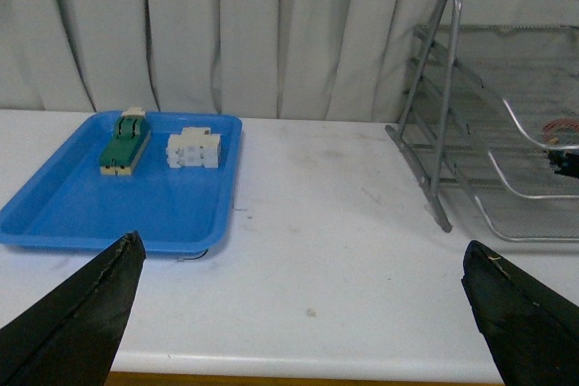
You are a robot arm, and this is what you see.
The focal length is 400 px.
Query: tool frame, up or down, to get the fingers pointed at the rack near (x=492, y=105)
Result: down
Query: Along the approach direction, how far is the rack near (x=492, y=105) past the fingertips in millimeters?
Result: 295 millimeters
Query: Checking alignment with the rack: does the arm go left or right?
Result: right
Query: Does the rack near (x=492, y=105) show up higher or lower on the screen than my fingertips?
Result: higher
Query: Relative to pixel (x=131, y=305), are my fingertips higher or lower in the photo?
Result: higher
